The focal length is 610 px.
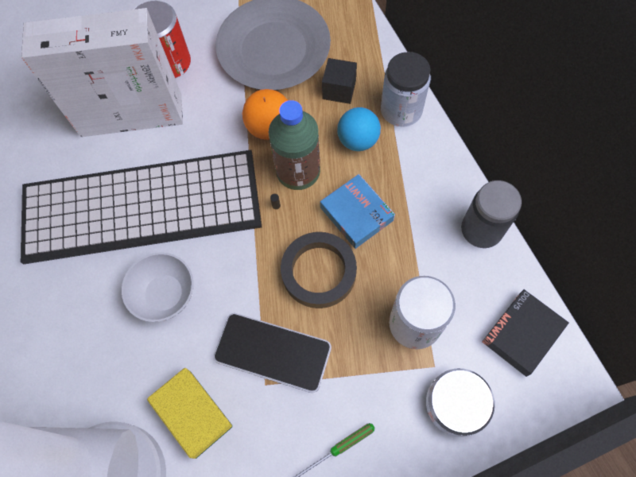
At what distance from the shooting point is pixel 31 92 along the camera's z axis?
3.353 ft

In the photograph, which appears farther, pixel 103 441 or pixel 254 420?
pixel 254 420

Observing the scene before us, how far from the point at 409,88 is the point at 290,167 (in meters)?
0.20

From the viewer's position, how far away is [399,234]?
910mm

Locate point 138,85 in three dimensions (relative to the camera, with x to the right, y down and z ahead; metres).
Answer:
(-0.259, -0.221, 0.884)

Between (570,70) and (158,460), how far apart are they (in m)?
0.95

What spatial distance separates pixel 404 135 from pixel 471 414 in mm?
438

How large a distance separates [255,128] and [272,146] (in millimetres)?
89

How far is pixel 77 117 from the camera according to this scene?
3.071ft

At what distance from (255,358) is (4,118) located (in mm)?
585

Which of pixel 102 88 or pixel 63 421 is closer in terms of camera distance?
pixel 63 421

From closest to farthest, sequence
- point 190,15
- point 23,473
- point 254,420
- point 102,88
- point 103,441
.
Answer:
point 23,473 → point 103,441 → point 254,420 → point 102,88 → point 190,15

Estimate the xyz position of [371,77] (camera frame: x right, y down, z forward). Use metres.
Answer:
(0.089, -0.267, 1.014)

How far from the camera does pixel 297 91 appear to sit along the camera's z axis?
1.01 m

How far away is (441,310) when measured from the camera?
2.475 ft

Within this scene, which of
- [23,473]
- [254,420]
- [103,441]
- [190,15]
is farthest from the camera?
[190,15]

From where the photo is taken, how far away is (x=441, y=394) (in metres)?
0.79

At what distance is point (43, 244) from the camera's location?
0.90 m

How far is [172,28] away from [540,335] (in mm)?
699

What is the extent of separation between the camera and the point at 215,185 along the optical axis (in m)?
0.93

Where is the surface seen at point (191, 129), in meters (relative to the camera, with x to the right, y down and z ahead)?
(-0.204, -0.177, 0.988)

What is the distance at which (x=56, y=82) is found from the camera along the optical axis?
2.803 ft
